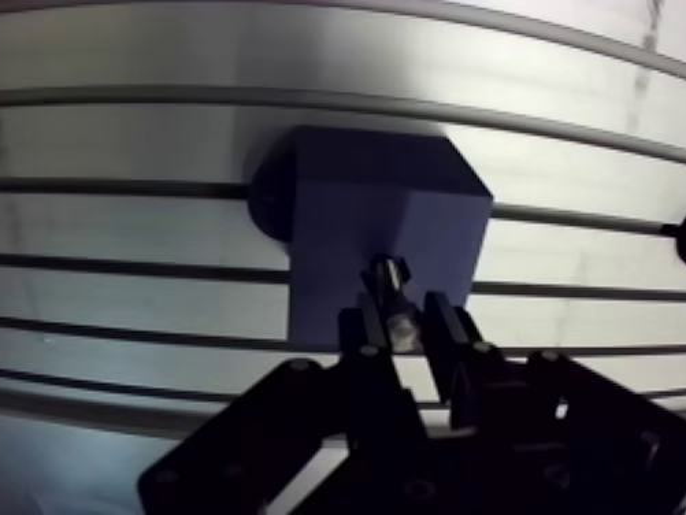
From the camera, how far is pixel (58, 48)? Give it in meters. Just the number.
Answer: 0.211
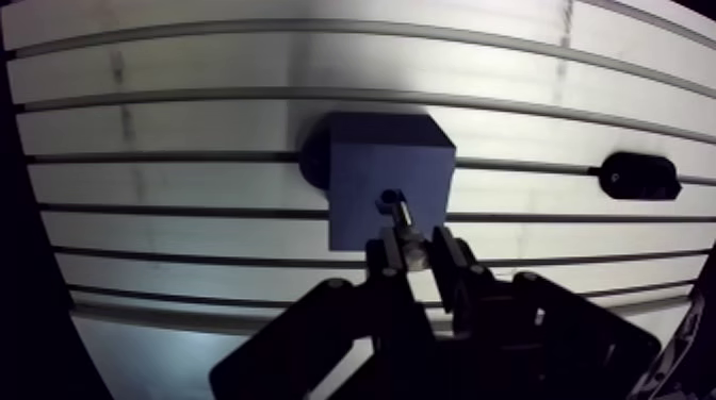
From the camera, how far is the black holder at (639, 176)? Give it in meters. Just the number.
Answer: 0.303
